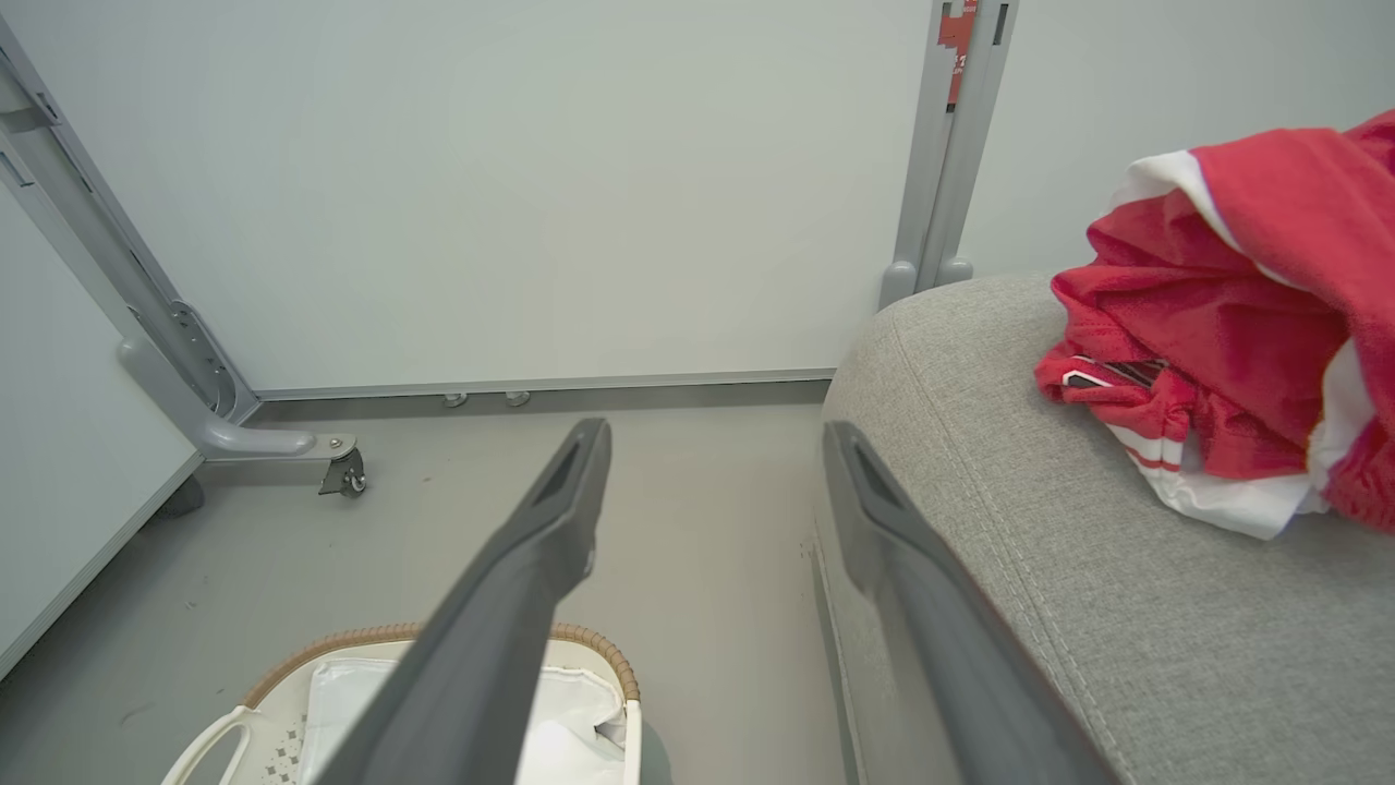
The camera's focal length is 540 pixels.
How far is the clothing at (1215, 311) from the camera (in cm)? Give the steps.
True span ≈ 13.8 cm
Edges: (1215, 146), (1215, 523)
Span in pixels = 523 − 146 = 377 px
Depth = focal length × true span ÷ span in pixels = 540 × 13.8 ÷ 377 = 19.8 cm
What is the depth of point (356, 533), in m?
0.670
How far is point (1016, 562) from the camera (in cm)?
22.5
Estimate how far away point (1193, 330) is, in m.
0.204
